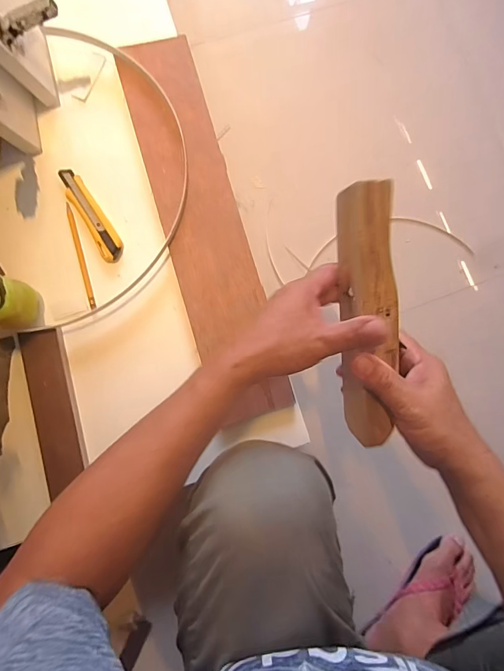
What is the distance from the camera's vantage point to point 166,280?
56.3cm

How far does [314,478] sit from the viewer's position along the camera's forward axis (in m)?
0.342

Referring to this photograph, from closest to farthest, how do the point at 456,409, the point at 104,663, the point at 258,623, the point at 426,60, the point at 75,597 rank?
the point at 104,663 → the point at 75,597 → the point at 258,623 → the point at 456,409 → the point at 426,60

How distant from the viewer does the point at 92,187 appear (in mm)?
565

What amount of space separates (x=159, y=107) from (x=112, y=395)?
41.2cm

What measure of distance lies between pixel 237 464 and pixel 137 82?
54.5 centimetres

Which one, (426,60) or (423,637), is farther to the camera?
(426,60)

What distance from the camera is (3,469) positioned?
1.733 ft

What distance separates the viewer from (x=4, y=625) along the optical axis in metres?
0.245

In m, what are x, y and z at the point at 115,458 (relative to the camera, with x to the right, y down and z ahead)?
(-0.107, 0.097, 0.310)

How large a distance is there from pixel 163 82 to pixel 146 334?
36.1 centimetres

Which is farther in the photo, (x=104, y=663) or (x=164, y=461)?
(x=164, y=461)

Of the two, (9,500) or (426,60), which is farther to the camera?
(426,60)

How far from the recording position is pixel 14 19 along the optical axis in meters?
0.464

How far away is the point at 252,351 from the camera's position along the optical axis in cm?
32.8

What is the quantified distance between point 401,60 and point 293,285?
69.2 centimetres

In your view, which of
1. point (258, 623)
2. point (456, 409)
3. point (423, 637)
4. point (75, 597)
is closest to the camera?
point (75, 597)

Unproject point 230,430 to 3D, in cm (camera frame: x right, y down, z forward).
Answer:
(-3.0, 13.4, 55.2)

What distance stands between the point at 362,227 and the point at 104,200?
0.403m

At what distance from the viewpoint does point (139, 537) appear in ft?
1.019

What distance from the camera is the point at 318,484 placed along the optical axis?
0.341 meters

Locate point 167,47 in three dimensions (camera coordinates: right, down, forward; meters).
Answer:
(-0.126, -0.429, 0.584)

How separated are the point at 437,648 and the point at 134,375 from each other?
1.804 ft
